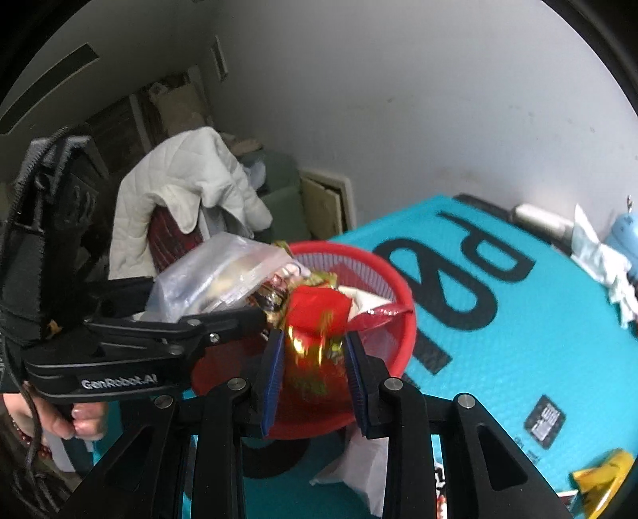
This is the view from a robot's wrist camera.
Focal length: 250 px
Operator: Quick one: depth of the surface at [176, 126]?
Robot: About 2107 millimetres
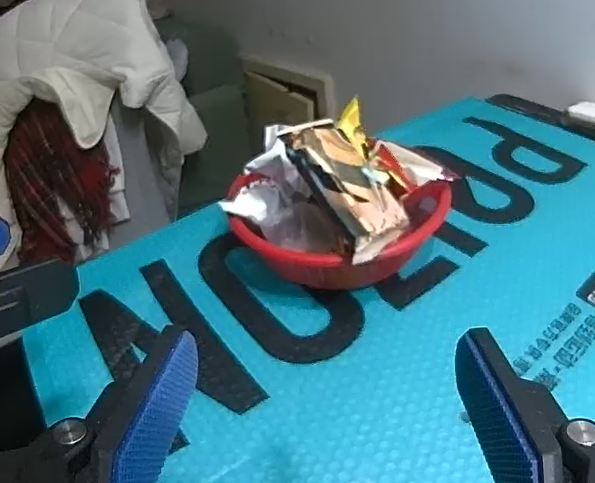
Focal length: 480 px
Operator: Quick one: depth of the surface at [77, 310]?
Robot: About 373 millimetres
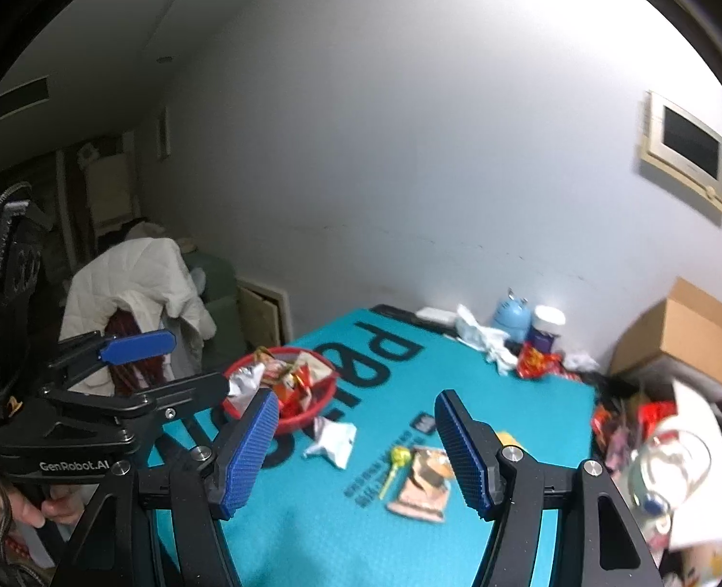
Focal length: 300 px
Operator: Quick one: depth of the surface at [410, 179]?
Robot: About 655 millimetres
